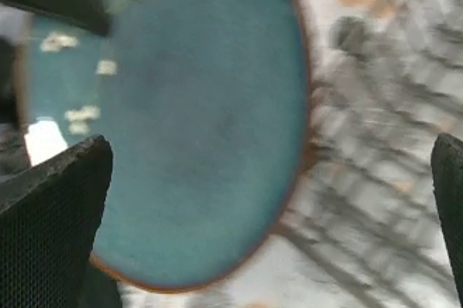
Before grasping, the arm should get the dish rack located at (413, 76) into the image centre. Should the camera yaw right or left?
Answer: Right.
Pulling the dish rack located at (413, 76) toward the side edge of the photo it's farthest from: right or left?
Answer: Left.
